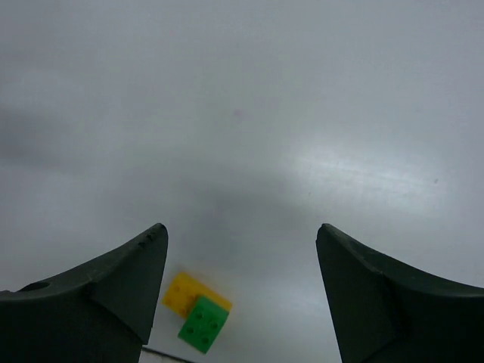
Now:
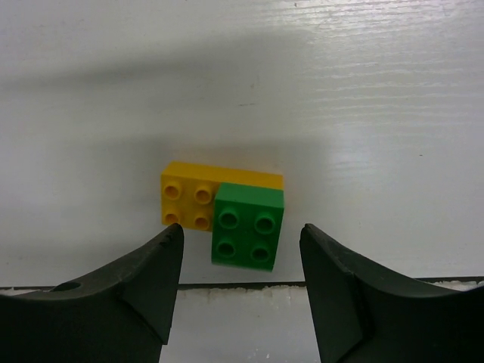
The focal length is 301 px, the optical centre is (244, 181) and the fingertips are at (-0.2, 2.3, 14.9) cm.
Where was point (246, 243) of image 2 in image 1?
[199, 330]
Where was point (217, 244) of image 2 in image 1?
[186, 326]
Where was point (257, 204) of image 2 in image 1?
[214, 314]
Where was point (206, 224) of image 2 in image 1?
[184, 313]
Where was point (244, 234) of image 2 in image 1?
[200, 325]
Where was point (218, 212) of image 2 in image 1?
[194, 310]
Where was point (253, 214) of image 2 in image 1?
[210, 318]
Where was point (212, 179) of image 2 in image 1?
[197, 293]
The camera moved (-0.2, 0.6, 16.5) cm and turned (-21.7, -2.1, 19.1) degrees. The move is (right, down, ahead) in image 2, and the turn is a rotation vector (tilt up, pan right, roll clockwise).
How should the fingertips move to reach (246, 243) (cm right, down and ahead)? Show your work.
In image 1: (199, 330)
Lens distortion: too large to triangulate
Depth: about 13.9 cm
Right of the camera = (x - centre x) * depth / focal length = (246 - 244) * 13.9 / 301 = 0.1 cm
Down from the camera = (y - centre y) * depth / focal length = (243 - 181) * 13.9 / 301 = 2.9 cm
From the fingertips = (right, down, depth) - fingertips = (0.1, 2.9, 13.9) - (-0.2, 2.3, 14.9) = (0.3, 0.6, -1.0) cm
Between the fingers? yes
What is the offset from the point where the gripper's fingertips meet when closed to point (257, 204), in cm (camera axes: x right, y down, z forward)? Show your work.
In image 1: (214, 314)
Lens distortion: small
Without the rotation = (214, 314) rotated by (21.7, 2.1, -19.1) degrees = (250, 195)
Shift in y = 195 - 204 = -9 px, too small to triangulate
Depth: about 13.1 cm
Right of the camera = (x - centre x) * depth / focal length = (257 - 244) * 13.1 / 301 = 0.6 cm
Down from the camera = (y - centre y) * depth / focal length = (204 - 181) * 13.1 / 301 = 1.0 cm
From the fingertips = (right, down, depth) - fingertips = (0.6, 1.0, 13.1) - (-0.2, 2.3, 14.9) = (0.8, -1.3, -1.8) cm
Between the fingers? no
